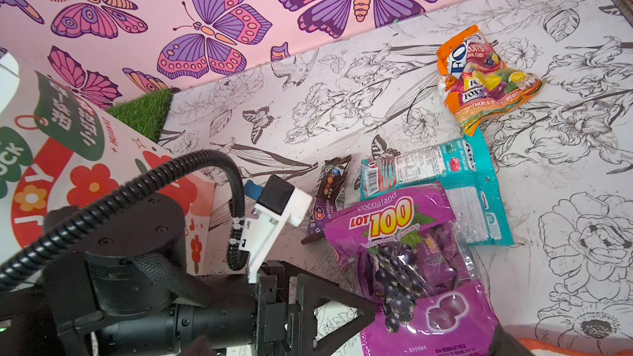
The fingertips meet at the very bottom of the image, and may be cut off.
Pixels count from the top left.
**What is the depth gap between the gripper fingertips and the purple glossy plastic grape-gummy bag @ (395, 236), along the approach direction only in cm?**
15.5 centimeters

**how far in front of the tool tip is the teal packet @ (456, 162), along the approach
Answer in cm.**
25.4 centimeters

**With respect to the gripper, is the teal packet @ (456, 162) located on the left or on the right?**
right

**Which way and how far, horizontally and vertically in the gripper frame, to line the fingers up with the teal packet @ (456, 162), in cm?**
right by 12.3 centimeters; down by 3.3 centimeters

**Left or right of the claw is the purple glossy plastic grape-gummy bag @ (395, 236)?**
right

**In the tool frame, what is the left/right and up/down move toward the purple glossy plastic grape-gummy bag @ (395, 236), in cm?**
right by 4.0 centimeters; down by 6.3 centimeters

